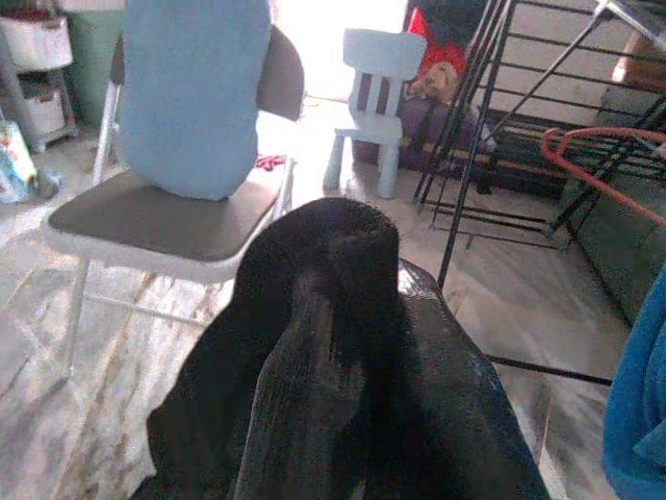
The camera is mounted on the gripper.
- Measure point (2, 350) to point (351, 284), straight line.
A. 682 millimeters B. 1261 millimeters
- B.
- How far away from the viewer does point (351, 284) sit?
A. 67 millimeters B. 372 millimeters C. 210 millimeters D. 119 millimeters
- A.
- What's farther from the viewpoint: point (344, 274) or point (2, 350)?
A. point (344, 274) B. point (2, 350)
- B.
